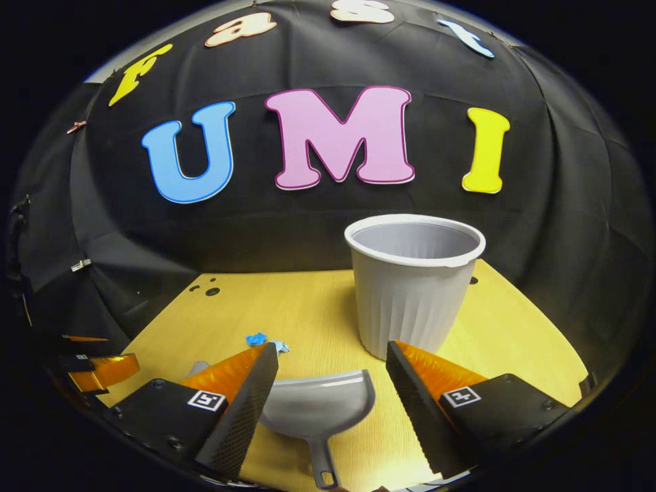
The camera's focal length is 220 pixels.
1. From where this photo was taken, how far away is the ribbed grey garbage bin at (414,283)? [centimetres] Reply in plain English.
Its depth is about 24.0 cm.
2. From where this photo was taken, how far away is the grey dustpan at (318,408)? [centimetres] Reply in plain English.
Its depth is about 24.9 cm.
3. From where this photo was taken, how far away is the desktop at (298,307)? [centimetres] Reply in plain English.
Its depth is about 53.7 cm.
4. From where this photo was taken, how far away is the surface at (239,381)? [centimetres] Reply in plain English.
Its depth is about 8.3 cm.
